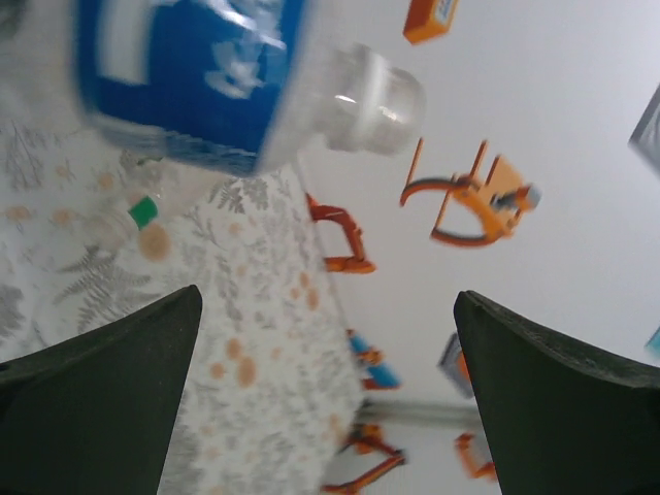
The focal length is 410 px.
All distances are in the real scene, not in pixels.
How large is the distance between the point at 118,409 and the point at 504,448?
97mm

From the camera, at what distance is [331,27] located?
10.1cm

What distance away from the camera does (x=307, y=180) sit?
2.515 feet

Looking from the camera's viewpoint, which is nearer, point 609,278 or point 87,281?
point 87,281

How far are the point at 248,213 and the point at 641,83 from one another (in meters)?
0.55

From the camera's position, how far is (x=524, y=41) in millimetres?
551

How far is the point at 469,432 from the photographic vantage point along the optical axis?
76.9 cm

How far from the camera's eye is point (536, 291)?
663 millimetres

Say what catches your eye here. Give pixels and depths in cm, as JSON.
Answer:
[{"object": "bottle", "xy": [196, 72], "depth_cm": 8.8}, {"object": "whitish cap", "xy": [376, 98], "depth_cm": 11.6}]

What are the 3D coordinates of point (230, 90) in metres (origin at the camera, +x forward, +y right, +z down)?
(0.091, -0.023, -0.035)

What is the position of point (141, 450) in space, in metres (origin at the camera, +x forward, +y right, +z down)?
(0.104, -0.049, 0.053)

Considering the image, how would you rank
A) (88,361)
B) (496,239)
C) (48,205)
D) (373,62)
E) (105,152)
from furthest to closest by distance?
(496,239) > (105,152) > (48,205) > (373,62) > (88,361)

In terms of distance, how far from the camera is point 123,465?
95 mm

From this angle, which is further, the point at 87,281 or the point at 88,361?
the point at 87,281

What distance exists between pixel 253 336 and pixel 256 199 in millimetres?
202

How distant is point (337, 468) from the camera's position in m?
0.78

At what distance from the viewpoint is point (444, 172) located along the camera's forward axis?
25.88 inches

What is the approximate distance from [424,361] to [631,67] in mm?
578
